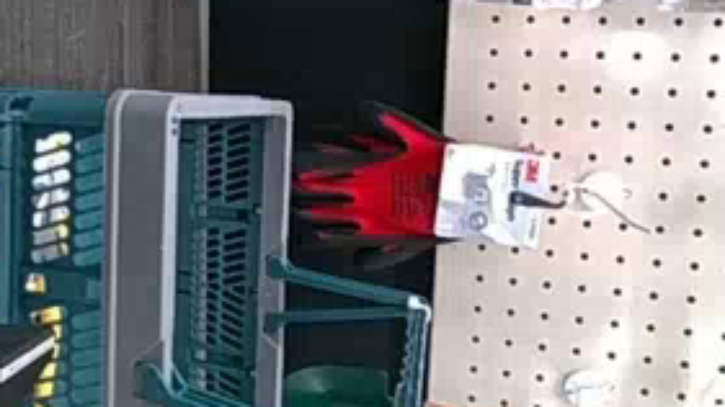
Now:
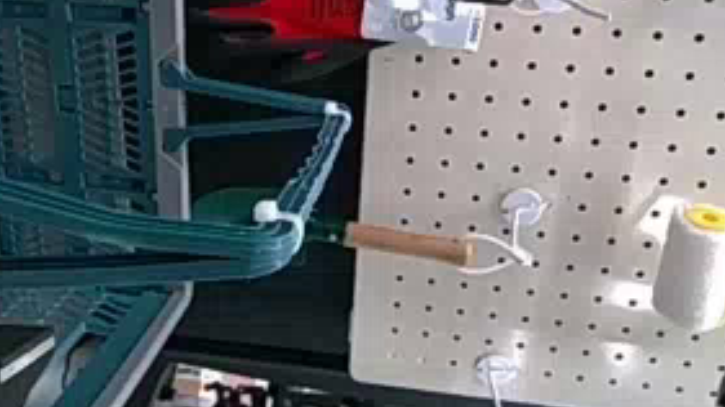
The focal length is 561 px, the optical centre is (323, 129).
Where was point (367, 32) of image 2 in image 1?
[440, 230]
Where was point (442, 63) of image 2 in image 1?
[503, 251]
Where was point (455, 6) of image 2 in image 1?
[515, 209]
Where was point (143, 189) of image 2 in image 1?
[242, 365]
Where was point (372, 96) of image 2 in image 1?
[440, 279]
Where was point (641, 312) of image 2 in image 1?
out of view
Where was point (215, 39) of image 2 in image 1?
[310, 234]
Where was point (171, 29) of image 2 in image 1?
[278, 229]
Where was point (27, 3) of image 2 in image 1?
hidden
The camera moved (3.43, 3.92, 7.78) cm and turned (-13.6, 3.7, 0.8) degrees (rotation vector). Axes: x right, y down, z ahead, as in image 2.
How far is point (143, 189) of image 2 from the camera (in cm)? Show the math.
In image 1: (242, 365)
Lens distortion: small
With the camera's turn undone = (242, 365) rotated by (13.6, -3.7, -0.8) degrees = (213, 223)
Shift in x = 213 - 143 = 70 px
Pixels from centre = 213 - 323 = -110 px
Depth = (focal length × move right - pixels from centre × move ahead) / shift = (561 × 3.43 - (-110) × 7.78) / 70 = (1924.23 - (-855.8)) / 70 = 2780.03 / 70 = 39.7 cm
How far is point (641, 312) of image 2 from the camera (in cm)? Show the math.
In image 1: out of view, so can't triangulate
Estimated depth ≈ 48.7 cm
